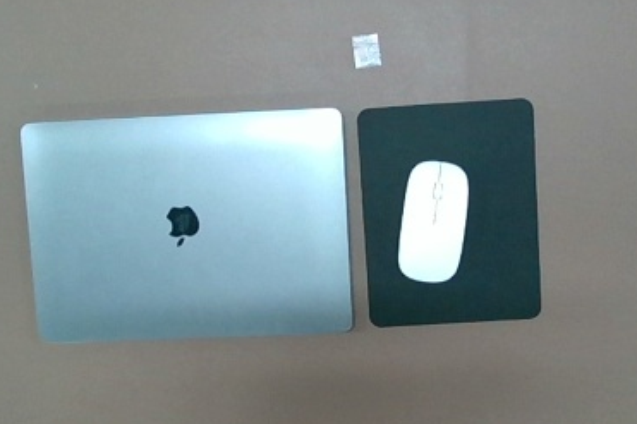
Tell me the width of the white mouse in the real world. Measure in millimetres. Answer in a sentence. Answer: The true width of the white mouse is 59 millimeters.
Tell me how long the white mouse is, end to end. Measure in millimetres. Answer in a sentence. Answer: In the real world, the longest dimension of the white mouse is about 115 millimeters.
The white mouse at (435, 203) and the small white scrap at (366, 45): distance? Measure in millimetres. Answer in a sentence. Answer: The actual distance between the white mouse at (435, 203) and the small white scrap at (366, 45) is close to 159 millimeters.
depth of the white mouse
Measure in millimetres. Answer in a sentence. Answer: In camera coordinates, the white mouse has a depth of 623 millimeters.
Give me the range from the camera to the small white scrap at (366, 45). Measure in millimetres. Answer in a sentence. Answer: The distance from the camera to the small white scrap at (366, 45) comes out to 614 millimeters.
